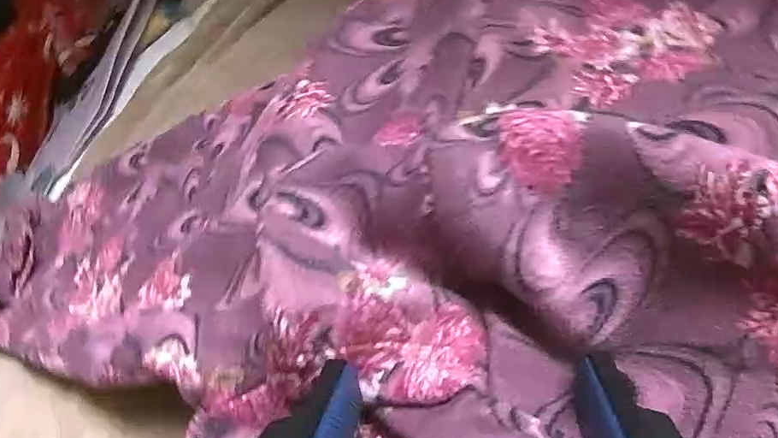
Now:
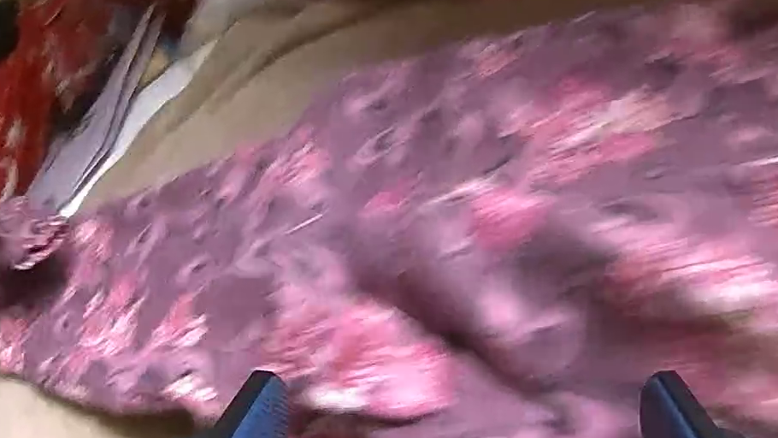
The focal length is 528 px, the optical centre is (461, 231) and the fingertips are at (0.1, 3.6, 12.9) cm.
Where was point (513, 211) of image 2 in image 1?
[552, 138]
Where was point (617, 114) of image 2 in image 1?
[660, 30]
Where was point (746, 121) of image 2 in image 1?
out of view
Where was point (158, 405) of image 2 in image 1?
[141, 377]
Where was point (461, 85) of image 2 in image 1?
[480, 5]
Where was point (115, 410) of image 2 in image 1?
[93, 383]
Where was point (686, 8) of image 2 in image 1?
out of view
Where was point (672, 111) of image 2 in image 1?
[723, 26]
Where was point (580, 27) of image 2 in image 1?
out of view
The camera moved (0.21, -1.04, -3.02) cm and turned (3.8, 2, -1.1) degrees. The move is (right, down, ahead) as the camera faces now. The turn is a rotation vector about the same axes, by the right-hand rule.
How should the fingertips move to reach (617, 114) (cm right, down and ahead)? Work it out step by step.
Match in image 1: (660, 30)
Lens distortion: too large to triangulate
Estimated depth: about 19.8 cm
Right of the camera: about 6.2 cm
Down from the camera: about -4.6 cm
Offset = (right, down, depth) - fingertips = (6.2, -4.6, 19.8) - (0.1, 3.6, 12.9) = (6.1, -8.2, 6.9) cm
Between the fingers? no
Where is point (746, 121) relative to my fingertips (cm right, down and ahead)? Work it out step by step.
Match in image 1: out of view, so can't triangulate
Estimated depth: about 17.2 cm
Right of the camera: about 10.6 cm
Down from the camera: about -4.1 cm
Offset = (right, down, depth) - fingertips = (10.6, -4.1, 17.2) - (0.1, 3.6, 12.9) = (10.5, -7.7, 4.3) cm
Between the fingers? no
